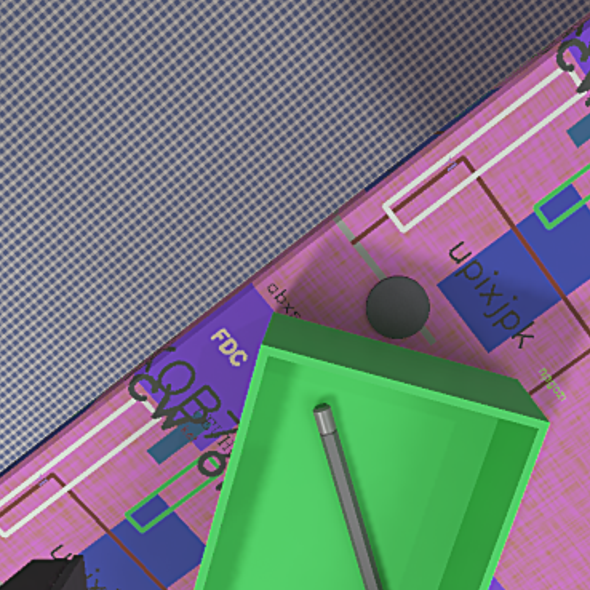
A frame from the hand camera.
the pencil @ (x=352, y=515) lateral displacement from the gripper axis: Left: 1.5 cm
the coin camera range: 27.6 cm
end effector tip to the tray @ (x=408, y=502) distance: 18.9 cm
